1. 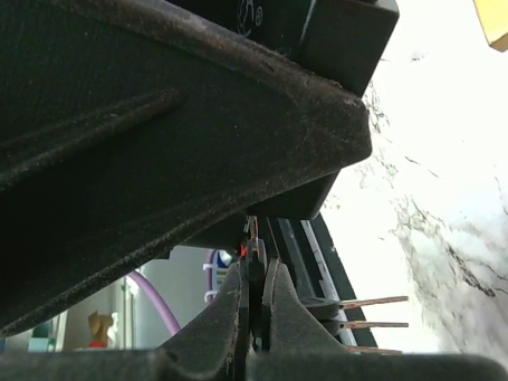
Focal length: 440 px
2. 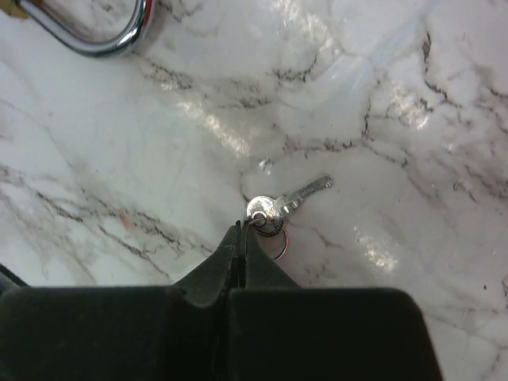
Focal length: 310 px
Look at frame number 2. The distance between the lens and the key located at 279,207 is 0.148 m.
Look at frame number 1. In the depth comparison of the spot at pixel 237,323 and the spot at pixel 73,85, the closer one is the spot at pixel 73,85.
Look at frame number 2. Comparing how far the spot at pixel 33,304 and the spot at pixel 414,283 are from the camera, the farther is the spot at pixel 414,283.
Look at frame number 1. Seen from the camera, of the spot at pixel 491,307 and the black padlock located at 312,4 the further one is the spot at pixel 491,307.
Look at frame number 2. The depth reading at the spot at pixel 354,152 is 0.133 m.
